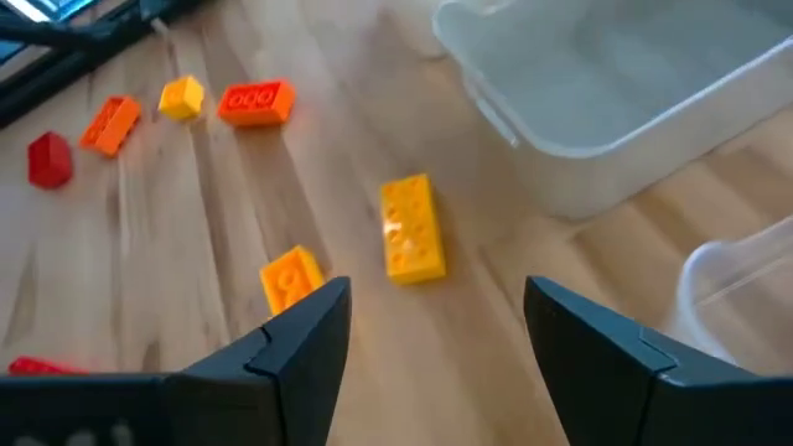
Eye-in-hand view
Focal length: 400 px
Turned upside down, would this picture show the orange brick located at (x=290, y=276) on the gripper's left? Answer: No.
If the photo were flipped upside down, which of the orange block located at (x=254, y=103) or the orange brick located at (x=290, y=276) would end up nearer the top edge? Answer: The orange brick.
